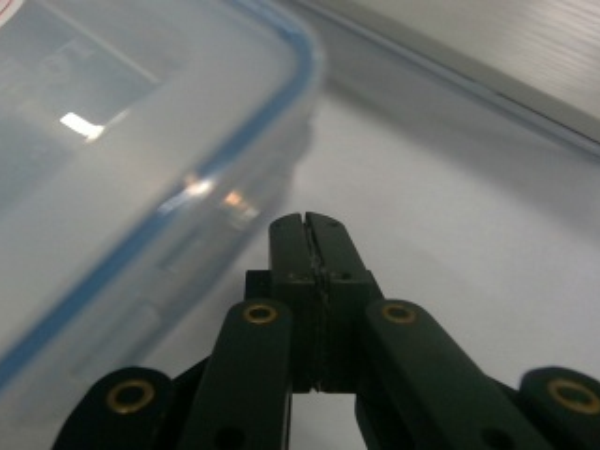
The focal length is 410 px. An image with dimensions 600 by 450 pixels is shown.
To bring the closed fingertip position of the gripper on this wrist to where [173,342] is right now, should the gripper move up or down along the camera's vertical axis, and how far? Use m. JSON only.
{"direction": "down", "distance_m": 0.031}

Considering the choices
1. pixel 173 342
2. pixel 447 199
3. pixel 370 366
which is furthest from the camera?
pixel 447 199

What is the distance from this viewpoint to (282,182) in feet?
0.525

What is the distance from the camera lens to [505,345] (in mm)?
139

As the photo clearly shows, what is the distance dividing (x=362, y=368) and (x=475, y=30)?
6.25 inches

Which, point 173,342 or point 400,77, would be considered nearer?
point 173,342

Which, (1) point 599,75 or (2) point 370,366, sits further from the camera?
(1) point 599,75

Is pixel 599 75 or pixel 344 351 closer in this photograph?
pixel 344 351

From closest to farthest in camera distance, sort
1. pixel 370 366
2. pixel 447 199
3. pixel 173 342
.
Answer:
pixel 370 366 → pixel 173 342 → pixel 447 199

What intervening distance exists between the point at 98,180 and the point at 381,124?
11.8 cm

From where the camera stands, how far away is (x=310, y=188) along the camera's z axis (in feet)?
0.523

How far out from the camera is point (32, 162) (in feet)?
0.519

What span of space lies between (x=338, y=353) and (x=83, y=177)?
130mm

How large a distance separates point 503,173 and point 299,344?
125 mm

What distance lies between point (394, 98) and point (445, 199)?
0.166 feet

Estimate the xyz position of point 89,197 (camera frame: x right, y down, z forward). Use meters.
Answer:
(-0.083, -0.011, 0.154)

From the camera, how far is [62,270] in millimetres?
142

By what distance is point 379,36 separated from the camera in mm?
184

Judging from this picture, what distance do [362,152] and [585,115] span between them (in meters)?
0.083

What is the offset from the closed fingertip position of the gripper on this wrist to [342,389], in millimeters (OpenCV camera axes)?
(8, 24, -32)

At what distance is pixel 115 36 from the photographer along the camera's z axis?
18.8cm

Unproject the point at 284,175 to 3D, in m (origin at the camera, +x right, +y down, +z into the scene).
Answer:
(-0.007, -0.020, 0.161)

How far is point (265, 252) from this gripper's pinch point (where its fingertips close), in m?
0.035

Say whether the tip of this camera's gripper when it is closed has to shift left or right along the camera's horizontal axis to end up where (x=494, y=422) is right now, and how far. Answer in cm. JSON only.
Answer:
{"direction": "right", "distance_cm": 2.2}

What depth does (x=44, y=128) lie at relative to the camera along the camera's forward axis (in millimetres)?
165

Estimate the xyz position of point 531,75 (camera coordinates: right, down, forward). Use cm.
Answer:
(9.0, -5.9, 16.6)

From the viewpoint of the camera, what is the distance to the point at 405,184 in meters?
0.162
